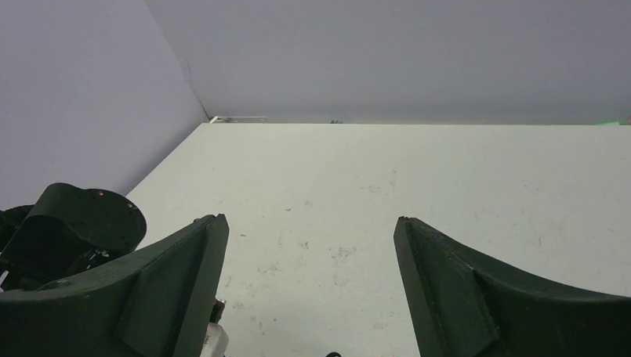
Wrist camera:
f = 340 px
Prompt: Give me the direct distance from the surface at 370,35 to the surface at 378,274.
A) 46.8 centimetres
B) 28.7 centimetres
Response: A

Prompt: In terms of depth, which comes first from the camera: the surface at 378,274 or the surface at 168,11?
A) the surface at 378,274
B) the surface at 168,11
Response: A

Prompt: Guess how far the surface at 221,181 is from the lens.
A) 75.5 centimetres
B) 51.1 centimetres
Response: A

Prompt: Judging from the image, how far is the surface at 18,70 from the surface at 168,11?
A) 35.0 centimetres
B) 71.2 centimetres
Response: A

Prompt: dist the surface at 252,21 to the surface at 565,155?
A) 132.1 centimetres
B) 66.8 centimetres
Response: B

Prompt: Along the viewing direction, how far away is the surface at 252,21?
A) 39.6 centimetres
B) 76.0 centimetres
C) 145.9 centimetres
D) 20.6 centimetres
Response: B

